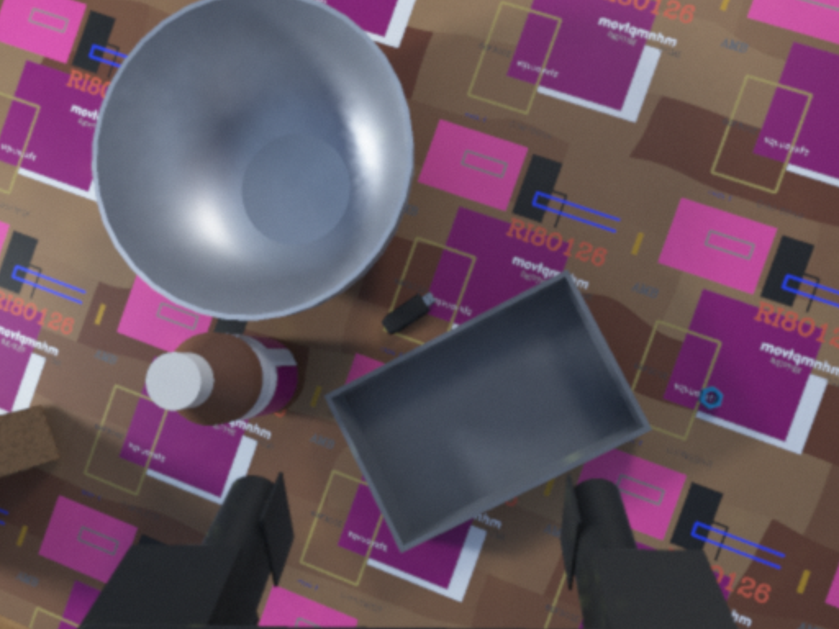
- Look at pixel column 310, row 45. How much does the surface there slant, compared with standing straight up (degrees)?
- 28°
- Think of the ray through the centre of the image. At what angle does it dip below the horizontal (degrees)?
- 79°
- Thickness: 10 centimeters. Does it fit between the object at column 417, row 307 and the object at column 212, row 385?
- no
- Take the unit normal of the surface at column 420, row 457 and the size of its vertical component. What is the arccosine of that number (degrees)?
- 0°
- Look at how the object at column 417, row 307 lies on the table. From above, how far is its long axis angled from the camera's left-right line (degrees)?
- 33°
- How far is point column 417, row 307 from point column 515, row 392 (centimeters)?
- 9 centimeters
